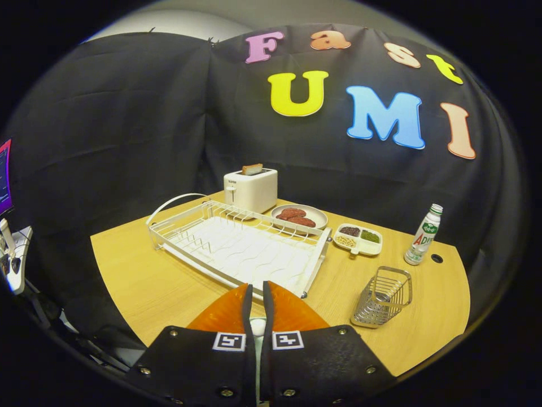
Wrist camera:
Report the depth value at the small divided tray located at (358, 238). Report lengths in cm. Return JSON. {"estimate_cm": 50.6}
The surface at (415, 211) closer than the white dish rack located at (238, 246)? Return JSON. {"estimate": false}
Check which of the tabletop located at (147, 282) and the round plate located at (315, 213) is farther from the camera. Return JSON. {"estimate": "round plate"}
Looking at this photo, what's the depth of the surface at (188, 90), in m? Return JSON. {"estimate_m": 0.767}
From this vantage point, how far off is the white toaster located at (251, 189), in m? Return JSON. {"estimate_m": 0.585}
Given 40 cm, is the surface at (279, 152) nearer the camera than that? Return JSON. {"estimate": false}
